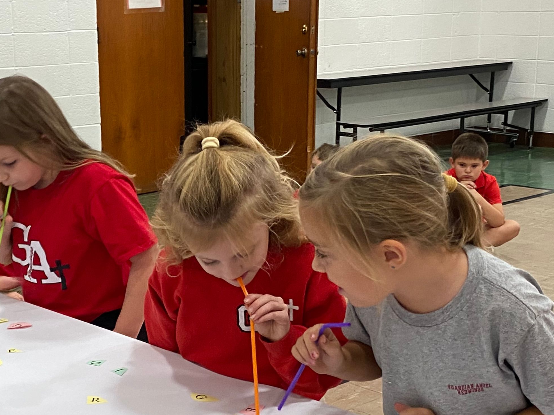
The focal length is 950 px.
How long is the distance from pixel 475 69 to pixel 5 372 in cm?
723

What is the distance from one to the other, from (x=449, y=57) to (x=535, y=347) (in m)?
7.75

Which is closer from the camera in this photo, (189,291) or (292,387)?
(292,387)

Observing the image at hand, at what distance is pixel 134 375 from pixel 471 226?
22.5 inches

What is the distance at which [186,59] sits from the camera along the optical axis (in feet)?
25.4

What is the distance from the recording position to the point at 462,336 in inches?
47.9

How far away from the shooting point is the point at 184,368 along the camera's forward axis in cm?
151

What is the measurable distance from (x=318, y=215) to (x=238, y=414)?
31 cm

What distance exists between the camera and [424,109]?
27.8ft

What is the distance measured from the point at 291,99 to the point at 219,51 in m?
0.86

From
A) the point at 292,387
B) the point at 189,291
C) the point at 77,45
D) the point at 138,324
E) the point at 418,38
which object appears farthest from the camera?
the point at 418,38

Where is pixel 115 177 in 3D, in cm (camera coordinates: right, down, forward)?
(-34, -7, 202)

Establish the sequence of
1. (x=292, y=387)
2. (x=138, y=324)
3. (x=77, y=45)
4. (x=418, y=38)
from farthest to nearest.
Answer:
1. (x=418, y=38)
2. (x=77, y=45)
3. (x=138, y=324)
4. (x=292, y=387)

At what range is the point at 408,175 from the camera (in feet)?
3.93

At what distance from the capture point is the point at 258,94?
7313 mm

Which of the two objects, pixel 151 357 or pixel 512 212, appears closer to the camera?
pixel 151 357

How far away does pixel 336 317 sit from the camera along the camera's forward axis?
61.5 inches

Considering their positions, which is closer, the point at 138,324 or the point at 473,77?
the point at 138,324

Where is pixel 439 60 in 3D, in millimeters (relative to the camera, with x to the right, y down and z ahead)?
(1400, -1269, 8596)

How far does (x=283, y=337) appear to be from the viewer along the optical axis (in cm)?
143

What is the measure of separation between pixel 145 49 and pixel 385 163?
17.3 feet

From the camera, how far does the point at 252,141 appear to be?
1614mm

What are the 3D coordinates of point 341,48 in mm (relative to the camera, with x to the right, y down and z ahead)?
(493, -1240, 7683)
